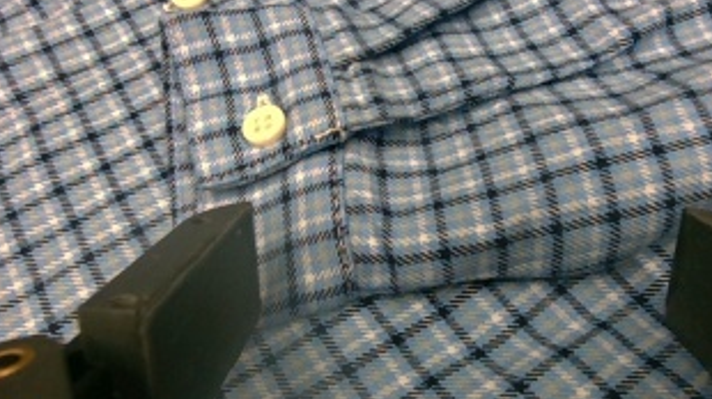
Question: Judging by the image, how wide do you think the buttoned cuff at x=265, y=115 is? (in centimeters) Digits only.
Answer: 3.4

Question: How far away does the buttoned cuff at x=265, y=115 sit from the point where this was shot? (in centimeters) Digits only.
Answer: 11.2

